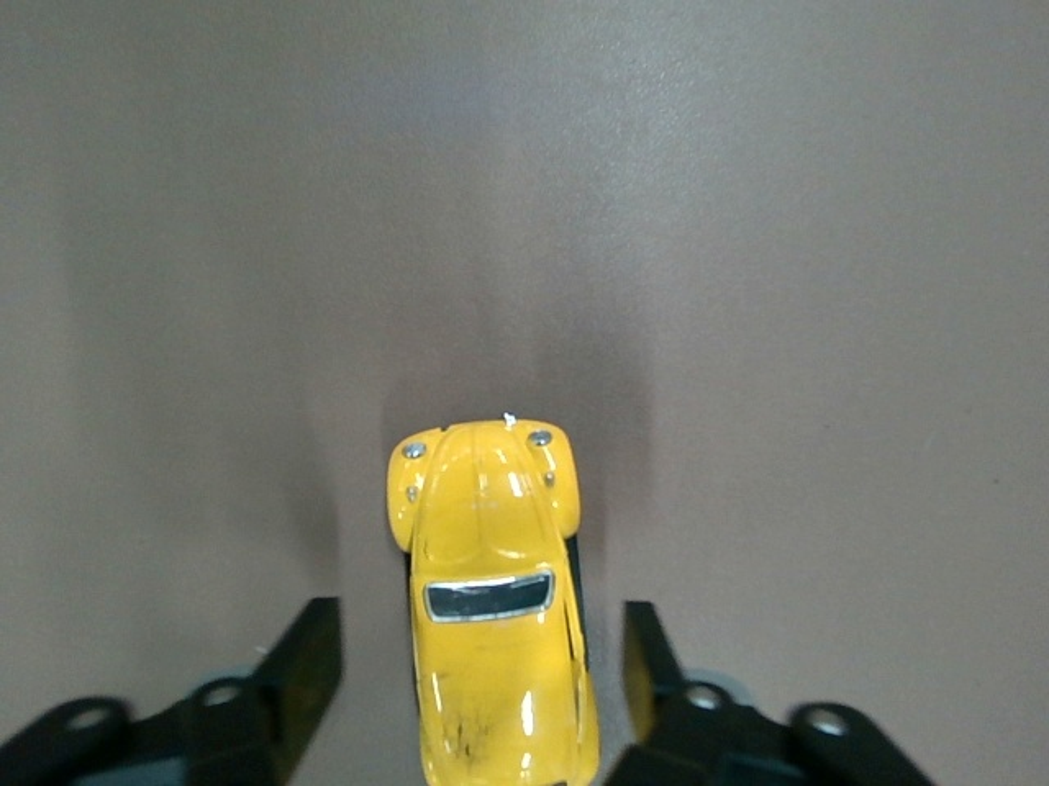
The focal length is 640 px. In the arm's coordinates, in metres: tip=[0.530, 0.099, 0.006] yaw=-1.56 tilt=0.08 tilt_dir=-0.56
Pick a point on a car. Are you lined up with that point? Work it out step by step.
Car: pixel (492, 614)
Where the gripper would land: (486, 626)
Gap right in the picture ≈ 0.002 m
Gap up in the picture ≈ 0.013 m
Picture right, in the arm's axes = (cos(yaw), sin(yaw)) = (cos(-1.56), sin(-1.56)) = (0.011, -1.000)
Picture up, in the arm's axes = (-sin(yaw), cos(yaw)) = (1.000, 0.011)
Move = gap right × picture right + gap up × picture up = 0.002 × (0.011, -1.000) + 0.013 × (1.000, 0.011) = (0.013, -0.002) m
Target = tip + move = (0.530, 0.099) + (0.013, -0.002) = (0.543, 0.097) m
Length of the move = √(0.013² + (-0.002)²) = 0.013 m
Lined up (within 0.02 m)? 0.013 < 0.02, so yes
